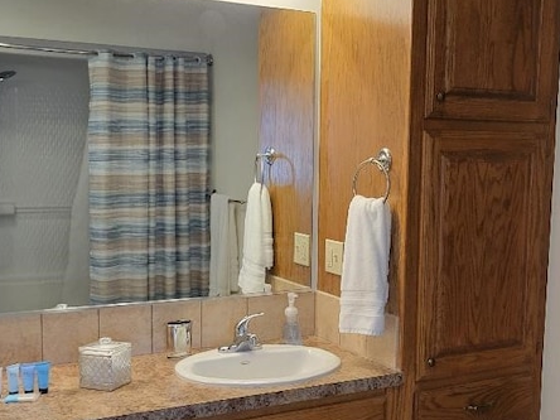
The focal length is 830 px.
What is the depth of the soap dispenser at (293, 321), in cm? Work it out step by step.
Edges: (292, 291), (292, 344)
Real size ≈ 17.0 cm
Size in pixels = 344 − 291 = 53 px
Depth = focal length × real size ÷ size in pixels = 830 × 17.0 ÷ 53 = 266.2 cm
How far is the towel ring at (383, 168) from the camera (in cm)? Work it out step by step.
Edges: (385, 147), (385, 201)
Real size ≈ 16.0 cm
Size in pixels = 201 − 147 = 54 px
Depth = focal length × real size ÷ size in pixels = 830 × 16.0 ÷ 54 = 245.9 cm
